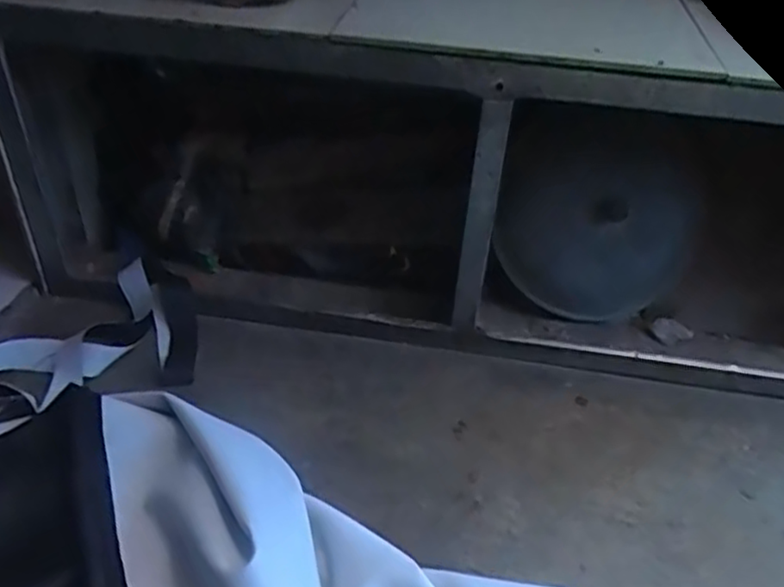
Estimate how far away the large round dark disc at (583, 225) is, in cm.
87.3
